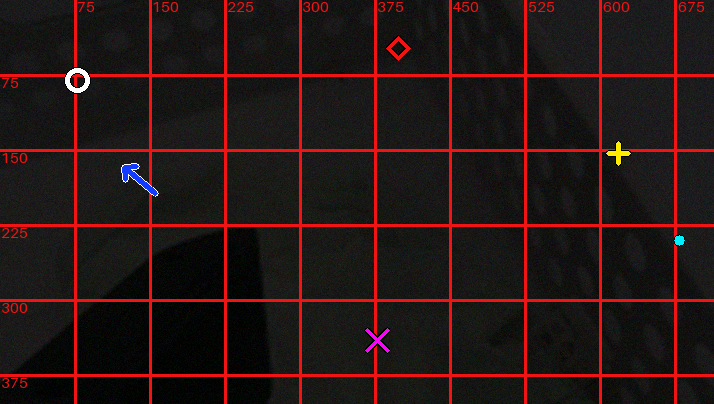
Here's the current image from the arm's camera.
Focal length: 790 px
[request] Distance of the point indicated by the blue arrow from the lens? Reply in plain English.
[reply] Looks like 11.9 inches.
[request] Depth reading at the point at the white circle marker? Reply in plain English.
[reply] I'd say 11.6 inches.
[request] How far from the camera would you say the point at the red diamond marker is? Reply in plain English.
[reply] Roughly 12.4 inches.
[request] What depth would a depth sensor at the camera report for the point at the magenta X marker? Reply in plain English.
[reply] 8.5 inches, roughly.
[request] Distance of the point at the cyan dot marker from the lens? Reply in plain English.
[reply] 6.0 inches from the camera.
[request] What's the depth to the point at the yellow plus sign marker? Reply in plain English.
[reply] That's 6.6 inches.
